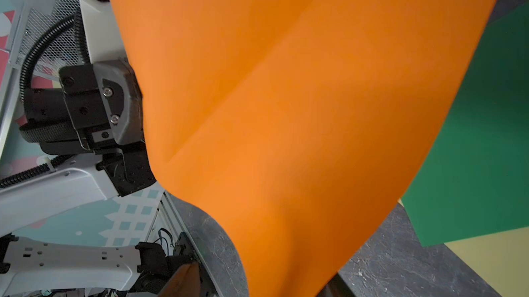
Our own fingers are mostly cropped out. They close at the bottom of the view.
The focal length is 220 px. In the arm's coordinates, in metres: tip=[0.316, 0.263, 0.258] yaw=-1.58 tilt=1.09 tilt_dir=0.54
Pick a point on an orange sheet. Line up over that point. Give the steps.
Orange sheet: at (300, 67)
Where the gripper would land: (405, 266)
Error right in the picture ≈ 0.048 m, after correcting for the viewing angle (in raw pixels, the point is left of the landing spot)
Error up in the picture ≈ 0.059 m
Picture right, in the arm's axes = (cos(yaw), sin(yaw)) = (cos(-1.58), sin(-1.58)) = (-0.009, -1.000)
Picture up, in the arm's axes = (-sin(yaw), cos(yaw)) = (1.000, -0.009)
Move = error right × picture right + error up × picture up = 0.048 × (-0.009, -1.000) + 0.059 × (1.000, -0.009) = (0.059, -0.049) m
Goal = tip + move = (0.316, 0.263) + (0.059, -0.049) = (0.375, 0.214) m
Distance to move = √(0.059² + (-0.049)²) = 0.077 m
Lined up to begin with (within 0.02 m)? 0.077 ≥ 0.02, so no
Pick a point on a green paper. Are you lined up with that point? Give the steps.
Green paper: at (495, 180)
Where the gripper would land: (405, 266)
Error right in the picture ≈ 0.095 m
Error up in the picture ≈ 0.076 m
Picture right, in the arm's axes = (cos(yaw), sin(yaw)) = (cos(-1.58), sin(-1.58)) = (-0.009, -1.000)
Picture up, in the arm's axes = (-sin(yaw), cos(yaw)) = (1.000, -0.009)
Move = error right × picture right + error up × picture up = 0.095 × (-0.009, -1.000) + 0.076 × (1.000, -0.009) = (0.075, -0.096) m
Goal = tip + move = (0.316, 0.263) + (0.075, -0.096) = (0.391, 0.167) m
Distance to move = √(0.075² + (-0.096)²) = 0.122 m
Lined up (within 0.02 m)? 0.122 ≥ 0.02, so no
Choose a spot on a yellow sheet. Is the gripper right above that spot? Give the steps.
Yellow sheet: at (518, 258)
Where the gripper would land: (405, 266)
Error right in the picture ≈ 0.090 m
Error up in the picture ≈ 0.009 m
Picture right, in the arm's axes = (cos(yaw), sin(yaw)) = (cos(-1.58), sin(-1.58)) = (-0.009, -1.000)
Picture up, in the arm's axes = (-sin(yaw), cos(yaw)) = (1.000, -0.009)
Move = error right × picture right + error up × picture up = 0.090 × (-0.009, -1.000) + 0.009 × (1.000, -0.009) = (0.008, -0.090) m
Goal = tip + move = (0.316, 0.263) + (0.008, -0.090) = (0.324, 0.173) m
Distance to move = √(0.008² + (-0.090)²) = 0.090 m
Lined up (within 0.02 m)? 0.090 ≥ 0.02, so no
